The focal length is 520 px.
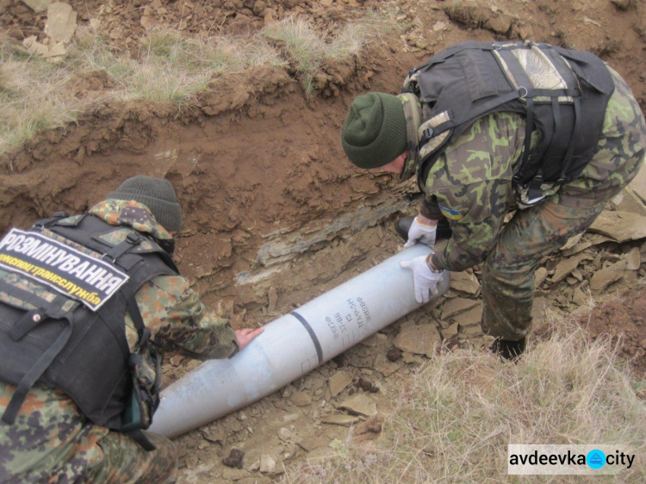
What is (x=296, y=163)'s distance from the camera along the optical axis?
4.41 m

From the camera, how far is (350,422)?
11.8 ft

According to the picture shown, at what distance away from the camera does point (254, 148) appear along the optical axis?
14.2 ft

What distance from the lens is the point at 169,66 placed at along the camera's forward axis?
4258 millimetres

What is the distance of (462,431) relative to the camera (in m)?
2.79

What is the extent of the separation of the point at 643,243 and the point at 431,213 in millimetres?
2220

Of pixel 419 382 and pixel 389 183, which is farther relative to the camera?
pixel 389 183

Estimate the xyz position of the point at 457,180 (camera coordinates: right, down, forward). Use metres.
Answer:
(0.73, -0.33, 2.77)

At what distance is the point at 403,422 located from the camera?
2.95 metres

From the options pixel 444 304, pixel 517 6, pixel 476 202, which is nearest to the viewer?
pixel 476 202

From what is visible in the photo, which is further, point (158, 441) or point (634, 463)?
point (158, 441)

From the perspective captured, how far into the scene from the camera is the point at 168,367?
13.0ft

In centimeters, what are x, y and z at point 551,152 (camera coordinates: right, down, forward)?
(130, -51, 292)

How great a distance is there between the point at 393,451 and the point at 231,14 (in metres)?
4.11

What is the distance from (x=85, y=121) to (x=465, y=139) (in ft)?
8.97

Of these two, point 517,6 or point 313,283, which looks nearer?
point 313,283

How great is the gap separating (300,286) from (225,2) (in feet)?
9.14

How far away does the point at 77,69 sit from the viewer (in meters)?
4.28

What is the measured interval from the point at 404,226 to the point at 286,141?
4.10 ft

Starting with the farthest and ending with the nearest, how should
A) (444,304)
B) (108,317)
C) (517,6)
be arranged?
(517,6) → (444,304) → (108,317)

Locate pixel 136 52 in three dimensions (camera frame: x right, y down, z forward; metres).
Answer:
(-1.63, -1.66, 4.51)

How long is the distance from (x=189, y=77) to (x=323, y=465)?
3.06m

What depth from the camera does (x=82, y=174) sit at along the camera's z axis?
3811mm
